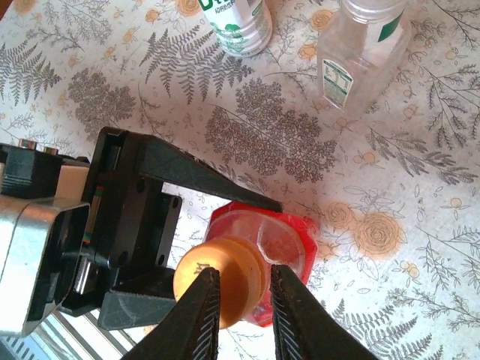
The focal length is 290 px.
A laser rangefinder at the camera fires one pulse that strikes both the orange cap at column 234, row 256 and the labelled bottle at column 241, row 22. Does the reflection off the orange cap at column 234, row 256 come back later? no
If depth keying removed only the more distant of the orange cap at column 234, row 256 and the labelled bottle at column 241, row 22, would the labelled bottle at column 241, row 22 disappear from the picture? yes
